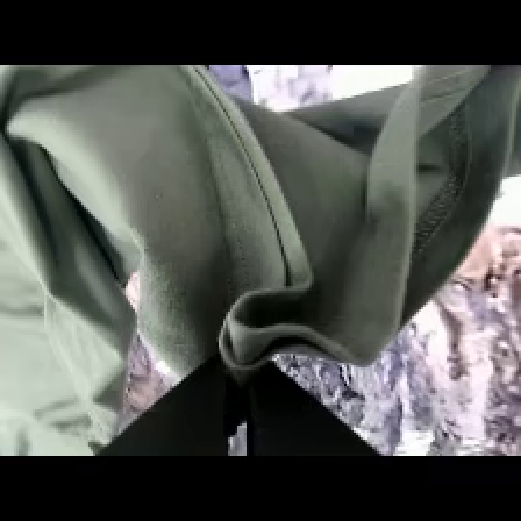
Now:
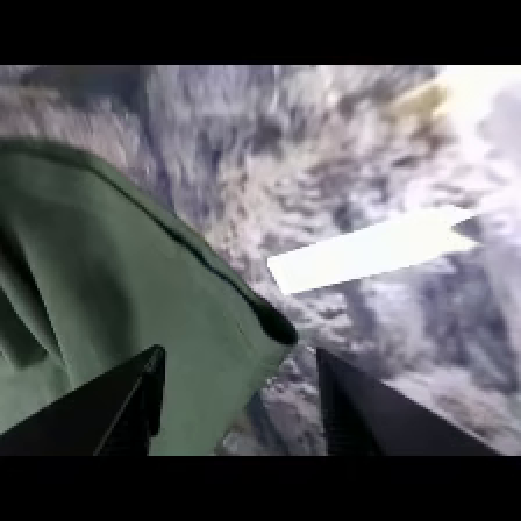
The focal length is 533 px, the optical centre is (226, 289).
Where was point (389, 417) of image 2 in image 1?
on the gripper
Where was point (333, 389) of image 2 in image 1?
on the gripper
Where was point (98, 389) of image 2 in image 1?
on the gripper
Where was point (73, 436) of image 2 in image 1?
on the gripper
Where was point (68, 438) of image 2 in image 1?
on the gripper
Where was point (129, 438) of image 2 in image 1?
on the gripper
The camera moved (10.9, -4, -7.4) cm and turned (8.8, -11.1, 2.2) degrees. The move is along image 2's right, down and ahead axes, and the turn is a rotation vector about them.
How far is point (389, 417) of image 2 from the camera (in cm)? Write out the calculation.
Match in image 1: it moves with the camera, so can't triangulate
Estimated depth: about 13.7 cm
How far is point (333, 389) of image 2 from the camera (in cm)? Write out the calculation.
Match in image 1: it moves with the camera, so can't triangulate
Estimated depth: about 17.1 cm
